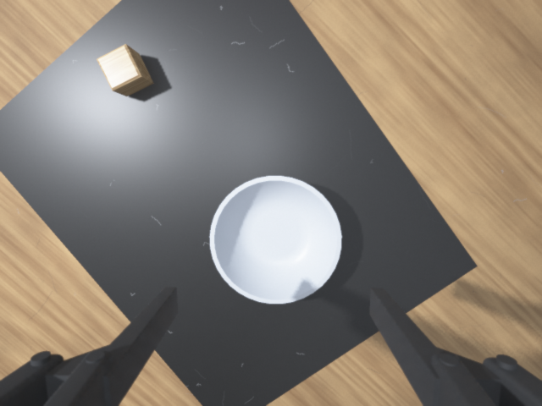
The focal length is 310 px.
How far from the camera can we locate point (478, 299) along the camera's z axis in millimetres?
242

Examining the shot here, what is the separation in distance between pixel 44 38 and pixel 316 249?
0.814 feet

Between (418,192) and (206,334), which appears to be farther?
(206,334)

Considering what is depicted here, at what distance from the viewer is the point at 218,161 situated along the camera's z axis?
0.764 feet

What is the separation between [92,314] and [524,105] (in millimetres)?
362

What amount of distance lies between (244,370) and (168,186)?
6.32 inches

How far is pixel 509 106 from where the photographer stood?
22.1 cm

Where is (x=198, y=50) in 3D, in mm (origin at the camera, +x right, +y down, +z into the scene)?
(-51, -108, 222)

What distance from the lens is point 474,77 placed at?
8.62 inches

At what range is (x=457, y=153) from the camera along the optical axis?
0.743 ft

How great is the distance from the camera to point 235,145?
0.231m

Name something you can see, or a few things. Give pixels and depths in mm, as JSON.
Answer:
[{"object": "block", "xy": [124, 70], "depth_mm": 204}, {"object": "bowl", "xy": [275, 239], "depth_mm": 236}]

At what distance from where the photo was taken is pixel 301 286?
223mm

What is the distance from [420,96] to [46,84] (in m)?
0.270

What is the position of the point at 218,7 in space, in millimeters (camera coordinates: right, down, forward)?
(-36, -136, 217)

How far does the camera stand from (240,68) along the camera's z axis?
0.731ft

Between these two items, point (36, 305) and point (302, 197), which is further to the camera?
point (36, 305)
